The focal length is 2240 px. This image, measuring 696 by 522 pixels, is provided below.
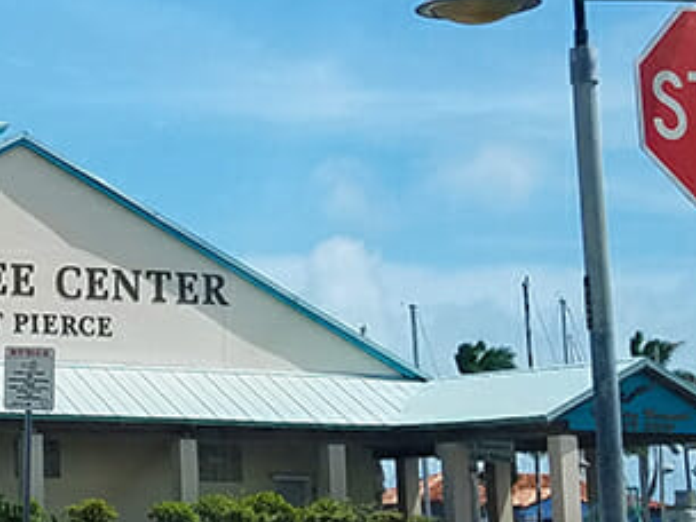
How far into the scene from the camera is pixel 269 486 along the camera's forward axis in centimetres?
3668

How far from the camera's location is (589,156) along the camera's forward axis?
10.2m

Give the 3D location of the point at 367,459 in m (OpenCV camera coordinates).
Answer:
(0.29, 3.33, 38.42)

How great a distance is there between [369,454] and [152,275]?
4.87 metres

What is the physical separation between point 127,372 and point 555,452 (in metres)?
6.66

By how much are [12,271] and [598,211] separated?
85.3 feet

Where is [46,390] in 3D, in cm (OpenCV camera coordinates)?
(-310, 135, 2322)

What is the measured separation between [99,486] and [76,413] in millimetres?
3004

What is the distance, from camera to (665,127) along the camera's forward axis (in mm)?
8526

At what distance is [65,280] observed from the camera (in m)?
36.0

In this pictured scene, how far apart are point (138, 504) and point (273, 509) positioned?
395 cm

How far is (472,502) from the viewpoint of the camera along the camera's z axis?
36.2 metres

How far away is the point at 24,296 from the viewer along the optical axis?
35497 mm

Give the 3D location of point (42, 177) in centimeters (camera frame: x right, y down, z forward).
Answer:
(-489, -135, 3600)

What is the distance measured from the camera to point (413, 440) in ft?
120

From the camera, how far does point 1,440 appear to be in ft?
112

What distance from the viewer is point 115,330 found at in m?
36.3

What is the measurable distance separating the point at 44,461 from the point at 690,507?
1057 cm
